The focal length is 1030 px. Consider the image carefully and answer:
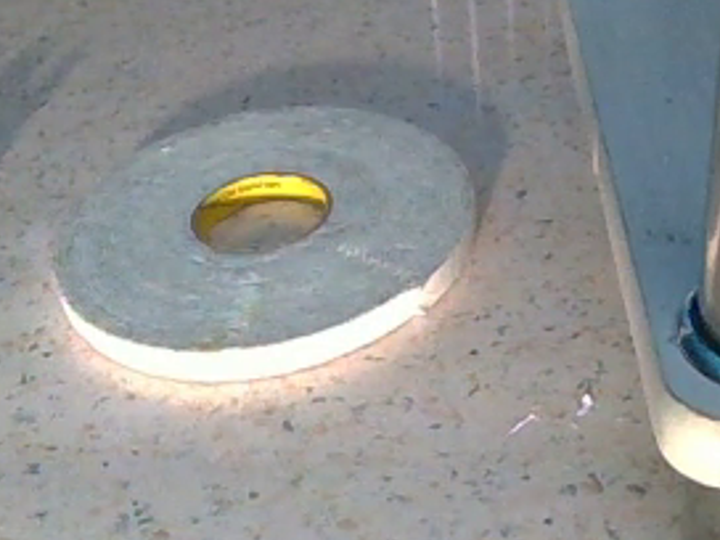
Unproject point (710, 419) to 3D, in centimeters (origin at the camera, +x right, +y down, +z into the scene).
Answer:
(5.3, 2.3, 15.2)

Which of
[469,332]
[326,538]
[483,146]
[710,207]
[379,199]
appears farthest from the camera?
[483,146]

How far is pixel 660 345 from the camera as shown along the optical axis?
0.541 feet

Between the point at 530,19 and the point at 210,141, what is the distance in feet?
0.485

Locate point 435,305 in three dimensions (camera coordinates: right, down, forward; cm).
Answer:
(2.1, 0.9, 27.8)

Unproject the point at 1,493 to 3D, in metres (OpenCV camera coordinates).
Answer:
(-0.082, 0.051, 0.247)

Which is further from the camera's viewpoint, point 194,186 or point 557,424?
point 194,186

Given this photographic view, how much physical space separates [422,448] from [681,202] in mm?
85

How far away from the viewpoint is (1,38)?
1.499 ft

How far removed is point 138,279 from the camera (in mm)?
289

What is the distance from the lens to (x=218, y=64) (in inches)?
16.15

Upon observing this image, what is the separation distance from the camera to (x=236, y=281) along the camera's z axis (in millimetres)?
282

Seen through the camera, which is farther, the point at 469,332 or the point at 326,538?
the point at 469,332

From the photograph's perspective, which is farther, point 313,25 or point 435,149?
point 313,25

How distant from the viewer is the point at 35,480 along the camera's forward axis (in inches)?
9.80

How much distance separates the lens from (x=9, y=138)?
1.259 feet

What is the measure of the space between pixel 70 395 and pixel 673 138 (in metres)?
0.162

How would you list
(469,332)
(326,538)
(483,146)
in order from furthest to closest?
(483,146) > (469,332) > (326,538)

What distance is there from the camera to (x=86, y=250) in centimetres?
30.4

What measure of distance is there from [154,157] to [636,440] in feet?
0.607

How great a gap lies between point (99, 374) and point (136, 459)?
0.034 m

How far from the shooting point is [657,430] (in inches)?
6.48

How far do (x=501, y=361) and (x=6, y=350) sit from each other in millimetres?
133
